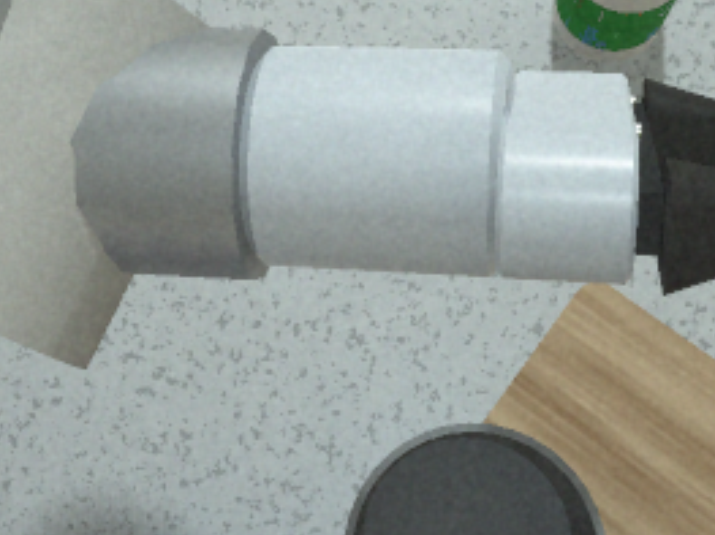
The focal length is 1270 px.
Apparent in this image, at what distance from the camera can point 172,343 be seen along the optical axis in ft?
1.807

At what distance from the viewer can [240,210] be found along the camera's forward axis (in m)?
0.323

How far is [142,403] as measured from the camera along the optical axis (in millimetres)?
547

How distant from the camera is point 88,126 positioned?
0.317m

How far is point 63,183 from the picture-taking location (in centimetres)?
31.7

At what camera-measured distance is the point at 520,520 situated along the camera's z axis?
0.526 m
